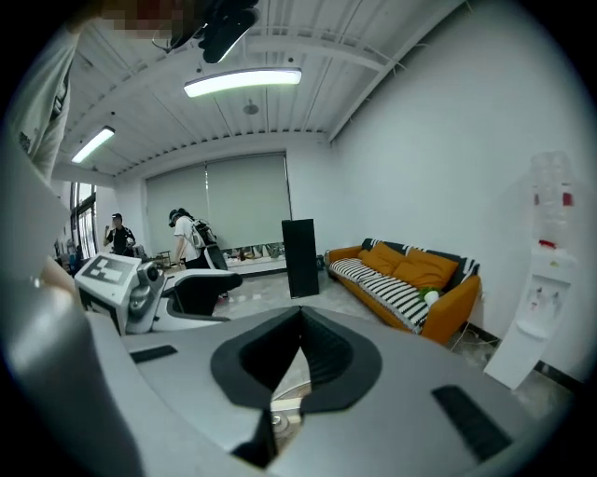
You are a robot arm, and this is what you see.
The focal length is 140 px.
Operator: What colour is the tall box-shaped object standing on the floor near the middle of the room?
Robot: It is black.
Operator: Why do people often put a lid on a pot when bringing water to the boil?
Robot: A lid keeps the heat in, so the water boils faster.
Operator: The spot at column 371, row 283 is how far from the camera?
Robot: Approx. 128 cm.
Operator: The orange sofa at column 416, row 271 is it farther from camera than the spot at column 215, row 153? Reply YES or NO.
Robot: NO.
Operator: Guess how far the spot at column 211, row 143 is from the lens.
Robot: Approx. 237 cm.
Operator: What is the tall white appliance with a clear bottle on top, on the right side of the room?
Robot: A water dispenser
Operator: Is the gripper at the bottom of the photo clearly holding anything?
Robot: No, it does not appear to be holding anything.
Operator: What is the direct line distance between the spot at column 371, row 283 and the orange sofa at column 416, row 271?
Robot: Approx. 44 cm.
